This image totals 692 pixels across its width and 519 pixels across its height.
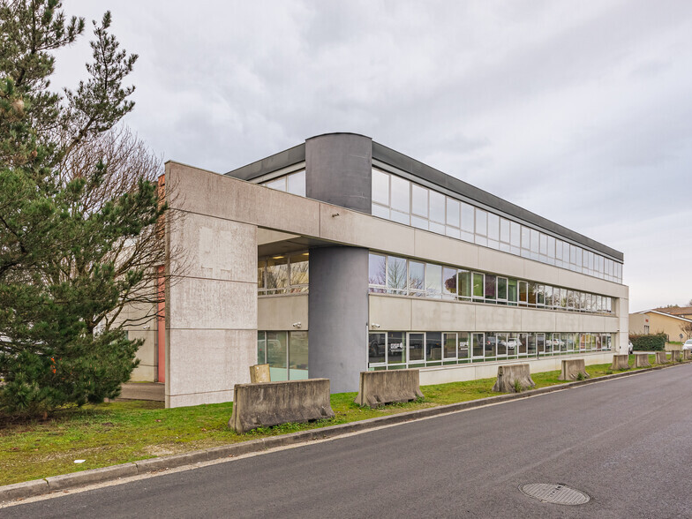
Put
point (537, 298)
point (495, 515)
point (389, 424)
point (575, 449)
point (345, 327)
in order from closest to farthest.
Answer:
point (495, 515) → point (575, 449) → point (389, 424) → point (345, 327) → point (537, 298)

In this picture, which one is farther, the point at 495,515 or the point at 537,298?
the point at 537,298

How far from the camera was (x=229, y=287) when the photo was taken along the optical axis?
524 inches

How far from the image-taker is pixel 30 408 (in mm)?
9059

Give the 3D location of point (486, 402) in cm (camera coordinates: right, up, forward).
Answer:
(414, -422, 1476)

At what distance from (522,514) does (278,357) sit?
14039 millimetres

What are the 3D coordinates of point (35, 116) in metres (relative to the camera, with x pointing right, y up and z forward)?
(-7.43, 3.41, 11.97)

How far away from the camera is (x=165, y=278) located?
1227 centimetres

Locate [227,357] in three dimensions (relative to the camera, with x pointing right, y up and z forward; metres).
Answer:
(-3.09, -2.56, 13.03)

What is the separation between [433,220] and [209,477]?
15.6 m

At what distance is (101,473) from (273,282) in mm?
12905

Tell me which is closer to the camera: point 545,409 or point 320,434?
point 320,434

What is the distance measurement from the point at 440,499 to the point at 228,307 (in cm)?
855

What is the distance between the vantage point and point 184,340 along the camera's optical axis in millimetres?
12190

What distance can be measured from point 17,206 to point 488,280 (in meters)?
20.2

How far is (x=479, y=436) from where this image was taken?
9744mm

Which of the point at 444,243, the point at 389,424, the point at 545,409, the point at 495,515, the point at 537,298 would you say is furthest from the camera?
the point at 537,298

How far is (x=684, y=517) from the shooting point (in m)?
5.41

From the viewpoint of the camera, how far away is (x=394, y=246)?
1843cm

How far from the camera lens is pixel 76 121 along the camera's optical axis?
14.2 meters

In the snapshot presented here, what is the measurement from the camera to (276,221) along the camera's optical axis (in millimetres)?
14782

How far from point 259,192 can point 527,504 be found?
426 inches

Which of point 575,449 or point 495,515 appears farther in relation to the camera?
point 575,449
